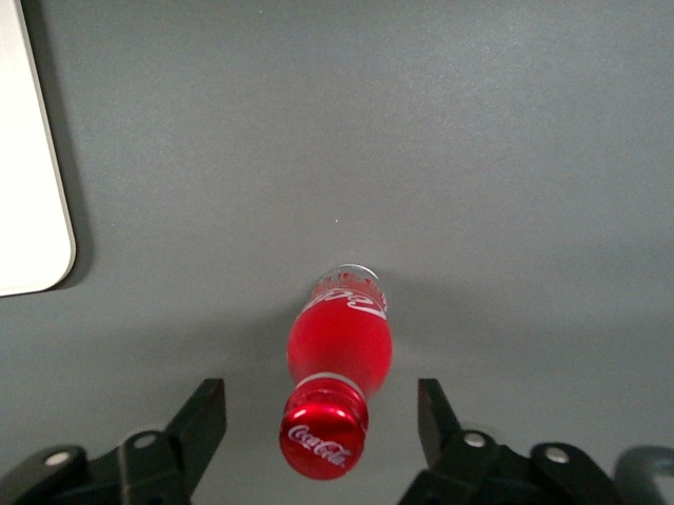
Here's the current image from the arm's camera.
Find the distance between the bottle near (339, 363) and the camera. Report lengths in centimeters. Roughly 15.6 cm.
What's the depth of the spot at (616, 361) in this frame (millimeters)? Roughly 300 mm.
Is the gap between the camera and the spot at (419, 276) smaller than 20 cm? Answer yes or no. No.
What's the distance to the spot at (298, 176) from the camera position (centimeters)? Roughly 29.1 cm.
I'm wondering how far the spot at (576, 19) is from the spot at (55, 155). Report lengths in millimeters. Roughly 378 mm.
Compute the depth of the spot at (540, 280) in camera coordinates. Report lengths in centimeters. Roughly 29.5 cm.
